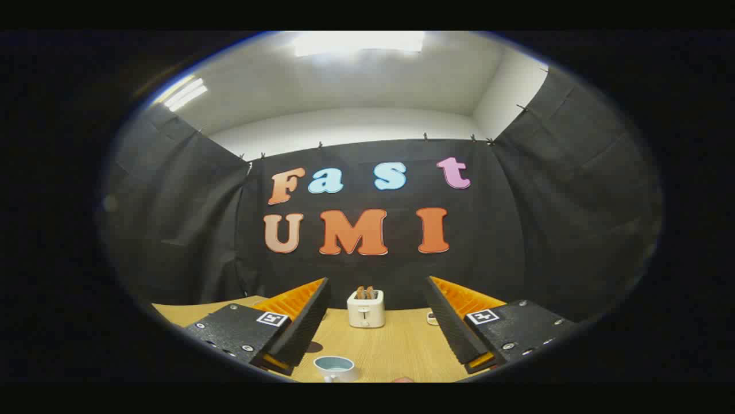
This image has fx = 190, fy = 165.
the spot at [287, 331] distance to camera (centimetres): 6.4
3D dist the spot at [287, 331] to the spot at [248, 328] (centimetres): 1.9
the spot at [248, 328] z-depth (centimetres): 5.4
